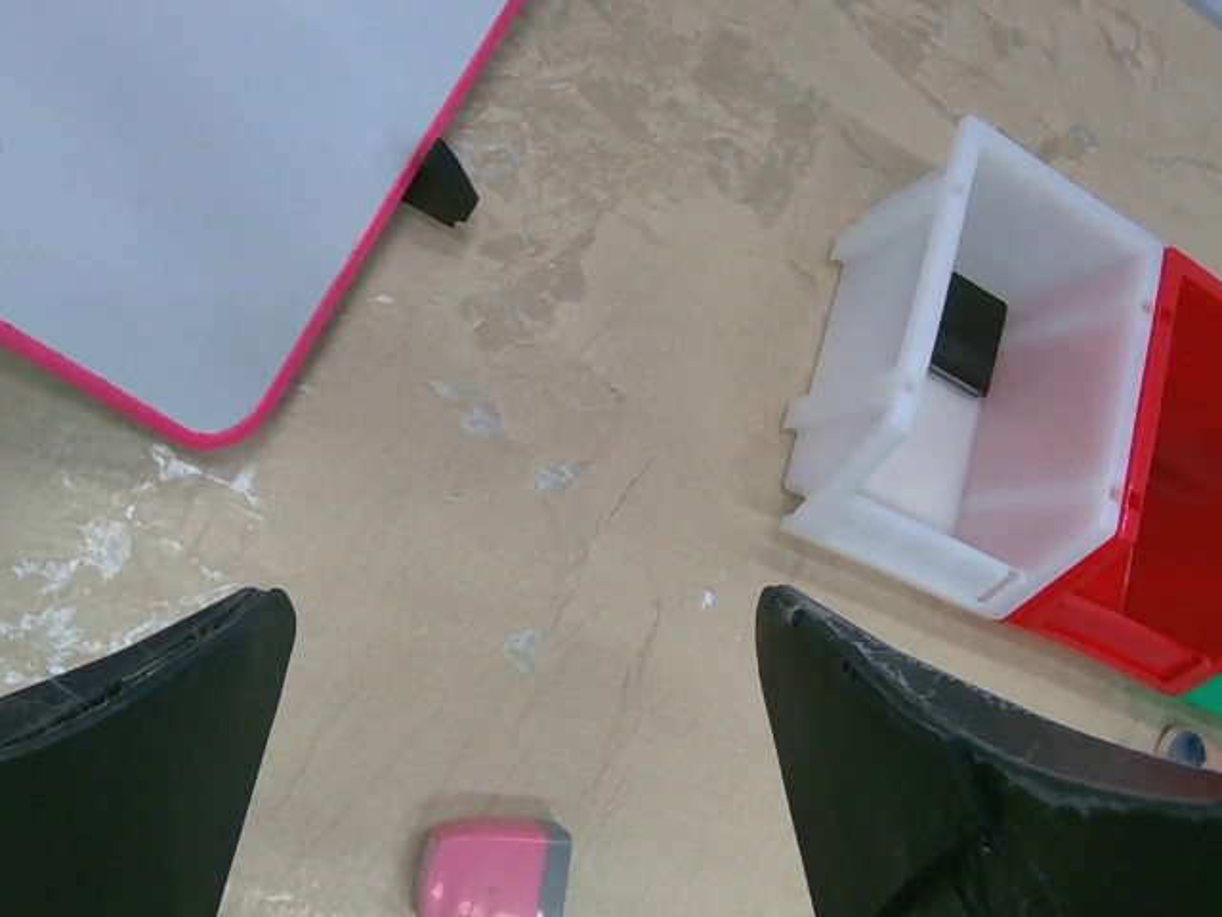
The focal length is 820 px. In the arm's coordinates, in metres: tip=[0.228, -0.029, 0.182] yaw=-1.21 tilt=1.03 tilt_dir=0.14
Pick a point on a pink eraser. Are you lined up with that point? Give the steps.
Pink eraser: pixel (497, 860)
Going straight down, the gripper lands at: (386, 600)
Gap right in the image ≈ 0.039 m
Gap up in the image ≈ -0.092 m
Image right, in the arm's axes = (cos(yaw), sin(yaw)) = (cos(-1.21), sin(-1.21)) = (0.353, -0.936)
Image up, in the arm's axes = (-sin(yaw), cos(yaw)) = (0.936, 0.353)
Move = gap right * image right + gap up * image up = 0.039 * (0.353, -0.936) + (-0.092) * (0.936, 0.353) = (-0.072, -0.069) m
Target = tip + move = (0.228, -0.029) + (-0.072, -0.069) = (0.156, -0.098) m
Length of the move = sqrt((-0.072)^2 + (-0.069)^2) = 0.100 m
Lined up (within 0.02 m)? 0.100 >= 0.02, so no
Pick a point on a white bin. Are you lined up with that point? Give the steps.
White bin: pixel (957, 488)
Going straight down, the gripper lands at: (386, 600)
Gap right in the image ≈ 0.281 m
Gap up in the image ≈ 0.055 m
Image right, in the arm's axes = (cos(yaw), sin(yaw)) = (cos(-1.21), sin(-1.21)) = (0.353, -0.936)
Image up, in the arm's axes = (-sin(yaw), cos(yaw)) = (0.936, 0.353)
Move = gap right * image right + gap up * image up = 0.281 * (0.353, -0.936) + 0.055 * (0.936, 0.353) = (0.151, -0.244) m
Target = tip + move = (0.228, -0.029) + (0.151, -0.244) = (0.379, -0.273) m
Length of the move = sqrt(0.151^2 + (-0.244)^2) = 0.287 m
Lined up (within 0.02 m)? 0.287 >= 0.02, so no
